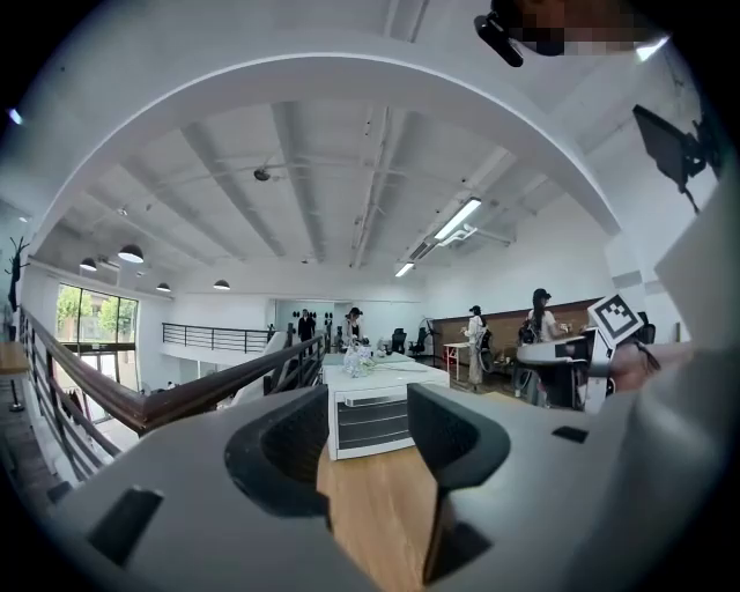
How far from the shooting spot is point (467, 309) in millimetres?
4525

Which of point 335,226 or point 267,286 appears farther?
point 267,286

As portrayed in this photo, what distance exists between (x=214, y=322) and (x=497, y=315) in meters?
8.897

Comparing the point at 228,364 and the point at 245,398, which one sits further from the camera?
the point at 228,364

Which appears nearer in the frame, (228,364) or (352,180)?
(352,180)

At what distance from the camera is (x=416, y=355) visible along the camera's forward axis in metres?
6.355

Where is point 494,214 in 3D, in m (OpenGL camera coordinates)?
(2.416, 1.614, -2.751)

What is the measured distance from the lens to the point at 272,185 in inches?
109.11

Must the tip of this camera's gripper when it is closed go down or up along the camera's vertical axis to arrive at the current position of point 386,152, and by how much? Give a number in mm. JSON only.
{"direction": "up", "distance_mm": 2025}

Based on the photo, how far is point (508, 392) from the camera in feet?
8.141

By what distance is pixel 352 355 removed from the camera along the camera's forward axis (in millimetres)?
586

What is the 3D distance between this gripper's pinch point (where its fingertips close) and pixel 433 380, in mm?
540

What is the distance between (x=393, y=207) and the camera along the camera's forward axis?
10.979 ft

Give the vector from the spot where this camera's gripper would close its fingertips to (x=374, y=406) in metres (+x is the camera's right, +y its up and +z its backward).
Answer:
(0.009, -0.287, -0.387)

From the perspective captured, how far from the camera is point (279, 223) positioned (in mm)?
4095

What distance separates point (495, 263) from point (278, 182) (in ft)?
15.854

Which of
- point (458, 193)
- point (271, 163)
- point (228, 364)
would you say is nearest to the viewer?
point (271, 163)

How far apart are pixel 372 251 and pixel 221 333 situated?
623.2 cm

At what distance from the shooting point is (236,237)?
441.4 cm

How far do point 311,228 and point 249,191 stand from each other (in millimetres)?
1741

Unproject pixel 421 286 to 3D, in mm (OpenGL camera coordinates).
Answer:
(2023, 458, -6538)

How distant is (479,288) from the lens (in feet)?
13.500

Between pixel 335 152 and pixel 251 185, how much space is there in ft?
6.227

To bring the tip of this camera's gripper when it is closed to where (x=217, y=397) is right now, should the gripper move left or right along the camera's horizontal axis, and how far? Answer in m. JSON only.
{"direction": "left", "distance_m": 0.491}

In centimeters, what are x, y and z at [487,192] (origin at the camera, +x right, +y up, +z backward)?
(206.8, 184.7, -242.9)

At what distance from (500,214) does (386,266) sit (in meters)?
4.093

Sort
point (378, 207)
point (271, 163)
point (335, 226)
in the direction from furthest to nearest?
point (335, 226) → point (378, 207) → point (271, 163)
